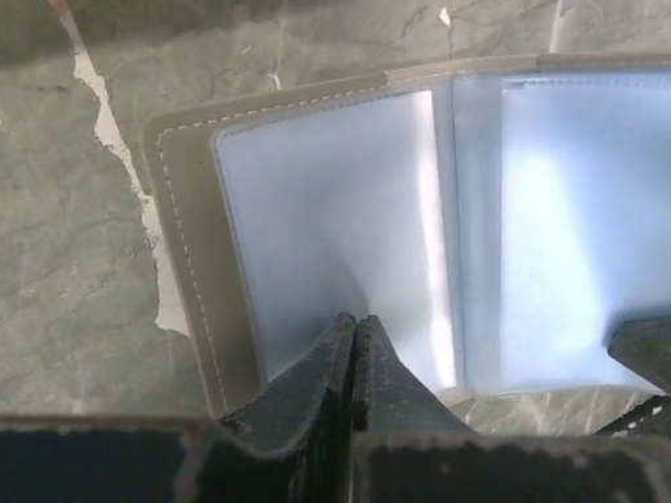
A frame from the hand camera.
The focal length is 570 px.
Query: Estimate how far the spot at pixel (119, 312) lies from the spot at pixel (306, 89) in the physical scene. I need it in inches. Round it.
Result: The distance of the spot at pixel (306, 89) from the spot at pixel (119, 312) is about 3 inches.
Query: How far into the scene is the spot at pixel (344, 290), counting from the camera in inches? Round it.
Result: Along the camera's viewing axis, the spot at pixel (344, 290) is 6 inches out.
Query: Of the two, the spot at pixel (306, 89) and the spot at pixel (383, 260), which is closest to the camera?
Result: Of the spot at pixel (306, 89) and the spot at pixel (383, 260), the one in front from the camera's view is the spot at pixel (306, 89).
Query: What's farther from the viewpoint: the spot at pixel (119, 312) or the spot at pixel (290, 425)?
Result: In terms of distance to the camera, between the spot at pixel (119, 312) and the spot at pixel (290, 425) the larger belongs to the spot at pixel (119, 312).
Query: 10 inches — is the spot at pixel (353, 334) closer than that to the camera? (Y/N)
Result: Y
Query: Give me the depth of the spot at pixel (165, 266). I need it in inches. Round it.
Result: The z-distance from the camera to the spot at pixel (165, 266) is 5 inches.
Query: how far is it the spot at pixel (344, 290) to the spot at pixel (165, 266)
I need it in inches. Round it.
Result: The spot at pixel (344, 290) and the spot at pixel (165, 266) sit about 2 inches from each other.
